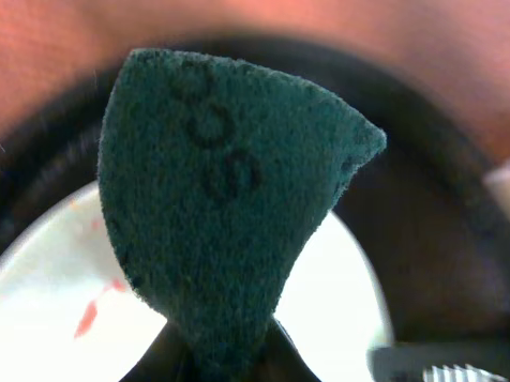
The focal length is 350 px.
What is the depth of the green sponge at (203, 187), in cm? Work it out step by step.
Real size: about 5.2 cm
Endpoints: (138, 295), (274, 72)
Size in the image = sqrt((274 - 138)^2 + (295 - 72)^2) = 261 px
Distance from the camera = focal length * real size / size in the image = 350 * 5.2 / 261 = 7.0 cm
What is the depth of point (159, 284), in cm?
6.8
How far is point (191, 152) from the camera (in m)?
0.065
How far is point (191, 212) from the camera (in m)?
0.065
